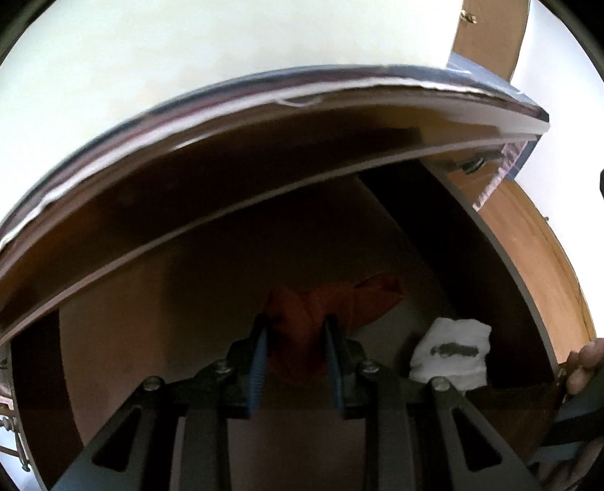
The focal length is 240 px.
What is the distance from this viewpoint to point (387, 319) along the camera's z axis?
0.578ft

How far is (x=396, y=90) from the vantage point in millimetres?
79

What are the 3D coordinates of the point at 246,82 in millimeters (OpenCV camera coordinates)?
(-19, -58, 68)

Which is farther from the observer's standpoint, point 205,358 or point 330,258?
point 330,258

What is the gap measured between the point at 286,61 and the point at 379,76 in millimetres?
40

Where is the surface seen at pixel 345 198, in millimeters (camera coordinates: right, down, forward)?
(46, -50, 244)

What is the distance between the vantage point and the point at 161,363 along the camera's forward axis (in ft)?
0.494

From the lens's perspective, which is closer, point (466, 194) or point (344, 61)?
point (344, 61)

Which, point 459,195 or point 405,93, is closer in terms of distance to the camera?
point 405,93

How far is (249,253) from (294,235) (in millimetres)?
45

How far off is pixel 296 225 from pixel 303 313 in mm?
122

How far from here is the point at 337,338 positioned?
0.092 metres

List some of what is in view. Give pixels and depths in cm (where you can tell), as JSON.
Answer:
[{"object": "white folded cloth", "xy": [451, 355], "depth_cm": 13.2}, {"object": "open drawer", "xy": [509, 268]}, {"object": "red underwear", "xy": [303, 307], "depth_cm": 11.6}]

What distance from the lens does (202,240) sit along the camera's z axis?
214 mm

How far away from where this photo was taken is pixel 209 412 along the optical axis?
49mm

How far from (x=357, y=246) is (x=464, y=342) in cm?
12.6

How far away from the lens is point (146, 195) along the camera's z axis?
0.069 m

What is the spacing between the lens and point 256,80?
69 mm
